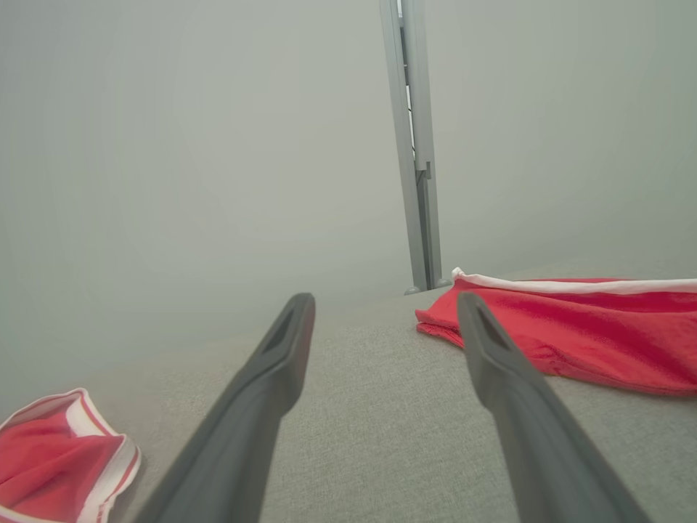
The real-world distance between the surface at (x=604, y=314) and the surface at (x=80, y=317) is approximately 86 centimetres.
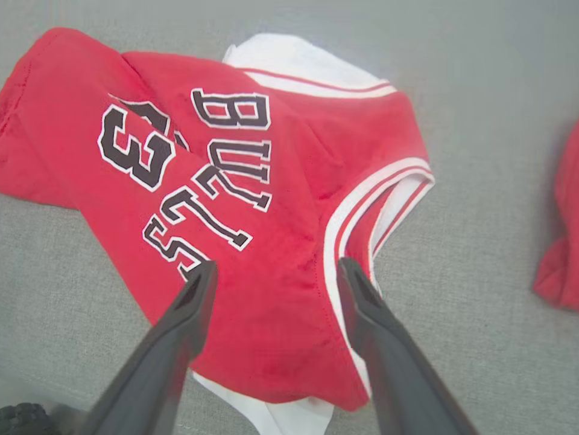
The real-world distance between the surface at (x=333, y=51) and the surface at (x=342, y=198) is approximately 17 centimetres.
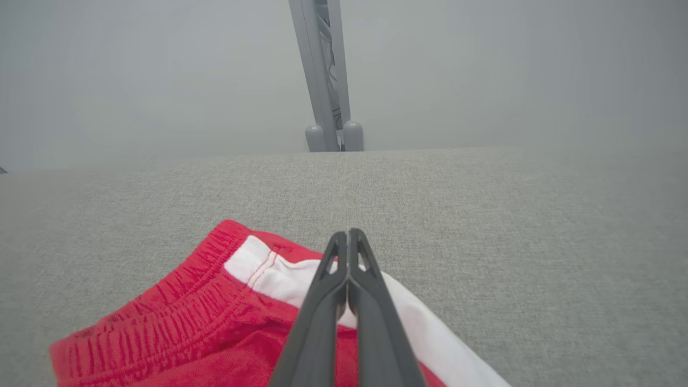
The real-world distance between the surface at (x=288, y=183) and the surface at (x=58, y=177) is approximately 29 centimetres.
